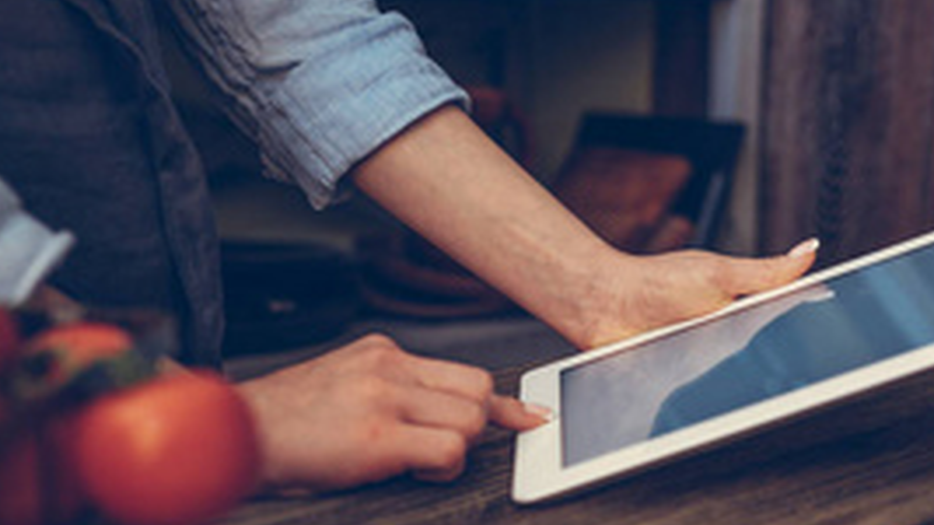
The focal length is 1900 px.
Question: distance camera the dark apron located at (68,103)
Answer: 94.0 cm or so.

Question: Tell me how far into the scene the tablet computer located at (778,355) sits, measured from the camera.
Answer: Roughly 78.9 cm from the viewpoint.

